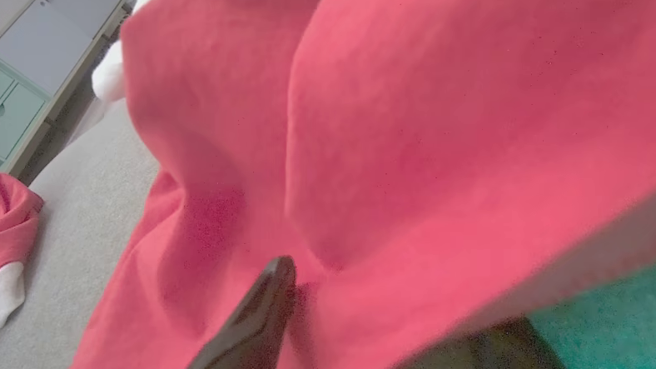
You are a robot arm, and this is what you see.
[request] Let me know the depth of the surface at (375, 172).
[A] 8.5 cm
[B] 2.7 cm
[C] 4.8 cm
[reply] A
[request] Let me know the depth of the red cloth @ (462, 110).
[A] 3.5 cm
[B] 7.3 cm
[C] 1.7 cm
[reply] B
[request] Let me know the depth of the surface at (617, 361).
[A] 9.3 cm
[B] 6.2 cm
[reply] B
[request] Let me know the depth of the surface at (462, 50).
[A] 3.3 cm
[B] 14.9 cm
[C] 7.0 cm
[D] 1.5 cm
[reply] C
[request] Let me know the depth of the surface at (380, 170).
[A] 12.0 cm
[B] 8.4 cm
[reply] B
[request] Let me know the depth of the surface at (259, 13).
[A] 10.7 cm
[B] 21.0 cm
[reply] A
